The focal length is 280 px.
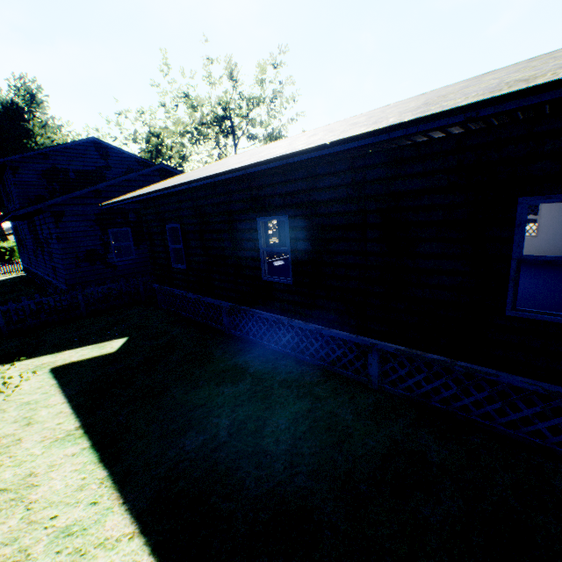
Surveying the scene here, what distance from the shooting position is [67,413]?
5.71 metres

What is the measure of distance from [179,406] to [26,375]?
4939mm

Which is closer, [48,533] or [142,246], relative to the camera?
[48,533]

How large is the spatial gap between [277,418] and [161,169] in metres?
14.8

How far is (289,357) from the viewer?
23.8ft

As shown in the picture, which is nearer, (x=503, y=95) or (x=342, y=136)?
(x=503, y=95)

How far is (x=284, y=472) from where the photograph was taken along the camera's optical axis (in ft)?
13.2

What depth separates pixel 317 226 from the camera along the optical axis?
5.82 metres

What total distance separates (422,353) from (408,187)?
2.79 metres

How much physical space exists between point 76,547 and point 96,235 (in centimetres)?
1311

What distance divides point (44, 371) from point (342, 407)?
25.7 feet

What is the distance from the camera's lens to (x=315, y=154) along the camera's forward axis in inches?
161

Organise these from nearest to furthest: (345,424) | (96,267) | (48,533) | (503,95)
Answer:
(503,95) → (48,533) → (345,424) → (96,267)

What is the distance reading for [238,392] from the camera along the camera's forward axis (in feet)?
19.6

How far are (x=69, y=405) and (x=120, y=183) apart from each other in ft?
37.6

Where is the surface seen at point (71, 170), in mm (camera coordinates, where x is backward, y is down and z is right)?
(-20422, -8009, -15221)

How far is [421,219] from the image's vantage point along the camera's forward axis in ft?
14.6

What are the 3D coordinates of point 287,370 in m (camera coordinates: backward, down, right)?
(-6.68, 2.12, 0.16)

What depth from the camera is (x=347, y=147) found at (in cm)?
374

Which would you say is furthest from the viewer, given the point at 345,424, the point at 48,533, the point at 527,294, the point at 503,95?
the point at 527,294

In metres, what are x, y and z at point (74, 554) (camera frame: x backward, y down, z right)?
(-3.20, 3.12, -2.36)

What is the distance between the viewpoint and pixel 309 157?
4.18 meters

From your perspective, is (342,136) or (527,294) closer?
(342,136)
